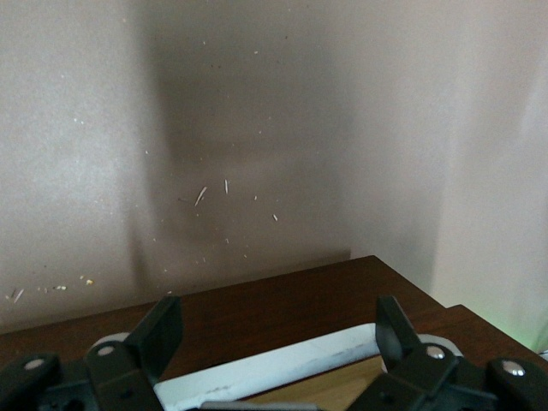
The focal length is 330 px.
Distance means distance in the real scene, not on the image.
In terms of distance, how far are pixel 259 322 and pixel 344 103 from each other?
0.606 feet

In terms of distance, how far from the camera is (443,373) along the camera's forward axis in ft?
0.288

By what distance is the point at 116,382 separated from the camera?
0.084 m

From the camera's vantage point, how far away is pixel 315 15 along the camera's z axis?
24.6 centimetres

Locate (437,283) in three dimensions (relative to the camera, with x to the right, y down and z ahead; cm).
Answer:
(18.3, 8.5, 37.5)

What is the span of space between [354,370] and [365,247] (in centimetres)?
15.9

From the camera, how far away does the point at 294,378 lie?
0.160m

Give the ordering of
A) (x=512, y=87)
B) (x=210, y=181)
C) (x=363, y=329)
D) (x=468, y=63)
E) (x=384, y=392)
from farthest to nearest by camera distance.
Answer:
(x=512, y=87) > (x=468, y=63) > (x=210, y=181) > (x=363, y=329) > (x=384, y=392)

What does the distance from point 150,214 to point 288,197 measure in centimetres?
11.1

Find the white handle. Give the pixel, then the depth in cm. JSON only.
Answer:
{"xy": [282, 369], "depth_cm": 15.8}

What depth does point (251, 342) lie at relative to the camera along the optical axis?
0.211 m

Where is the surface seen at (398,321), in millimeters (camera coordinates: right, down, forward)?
(44, 40, 118)

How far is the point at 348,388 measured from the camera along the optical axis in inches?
7.04

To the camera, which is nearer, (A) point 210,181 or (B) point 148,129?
(B) point 148,129

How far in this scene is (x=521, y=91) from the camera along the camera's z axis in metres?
0.330

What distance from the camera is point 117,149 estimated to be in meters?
0.229

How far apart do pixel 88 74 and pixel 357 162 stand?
21.4cm
